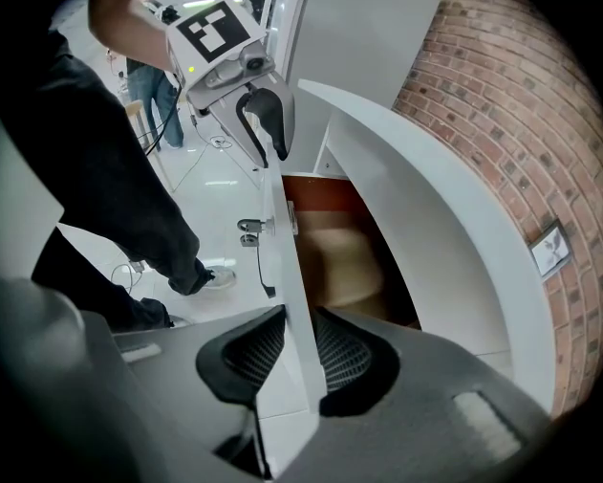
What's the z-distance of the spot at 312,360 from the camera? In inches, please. 3.6
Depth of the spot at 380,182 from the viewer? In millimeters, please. 122
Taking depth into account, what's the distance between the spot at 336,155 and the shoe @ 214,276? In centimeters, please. 71.8
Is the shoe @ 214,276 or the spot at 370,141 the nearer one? spot at 370,141
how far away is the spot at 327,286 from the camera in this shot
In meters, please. 0.257
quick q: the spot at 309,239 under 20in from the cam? yes
